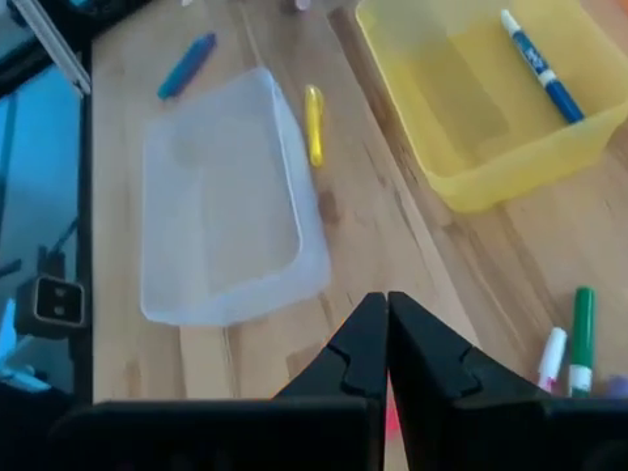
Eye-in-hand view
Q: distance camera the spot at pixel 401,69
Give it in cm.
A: 36.9 cm.
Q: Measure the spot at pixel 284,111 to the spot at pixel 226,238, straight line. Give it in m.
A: 0.120 m.
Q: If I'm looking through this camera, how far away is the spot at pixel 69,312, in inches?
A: 15.5 in.
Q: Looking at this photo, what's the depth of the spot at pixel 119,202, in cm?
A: 46.5 cm.
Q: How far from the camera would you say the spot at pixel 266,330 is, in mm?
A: 328 mm.
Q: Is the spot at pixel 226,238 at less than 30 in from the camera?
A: Yes.
